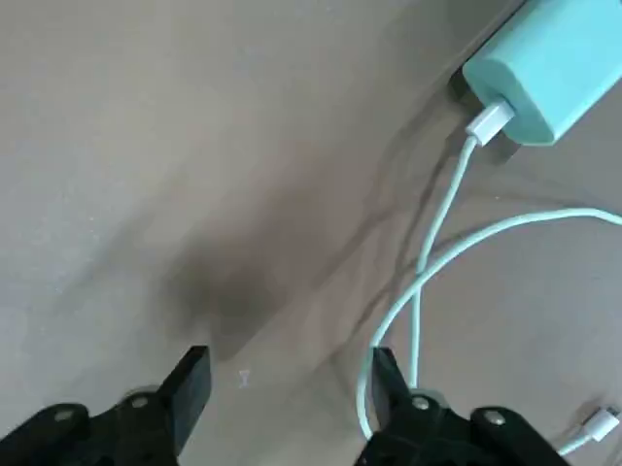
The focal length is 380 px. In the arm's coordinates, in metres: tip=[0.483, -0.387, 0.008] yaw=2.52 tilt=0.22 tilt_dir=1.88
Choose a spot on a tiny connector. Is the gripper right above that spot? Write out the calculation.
Tiny connector: at (498, 114)
Going straight down, the gripper lands at: (289, 344)
Error right in the picture ≈ 0.079 m
Error up in the picture ≈ 0.097 m
Picture right, in the arm's axes = (cos(yaw), sin(yaw)) = (cos(2.52), sin(2.52)) = (-0.813, 0.582)
Picture up, in the arm's axes = (-sin(yaw), cos(yaw)) = (-0.582, -0.813)
Move = error right · picture right + error up · picture up = 0.079 · (-0.813, 0.582) + 0.097 · (-0.582, -0.813) = (-0.121, -0.033) m
Target = tip + move = (0.483, -0.387) + (-0.121, -0.033) = (0.362, -0.420) m
Length of the move = √((-0.121)² + (-0.033)²) = 0.125 m
Lined up (within 0.02 m)? 0.125 ≥ 0.02, so no
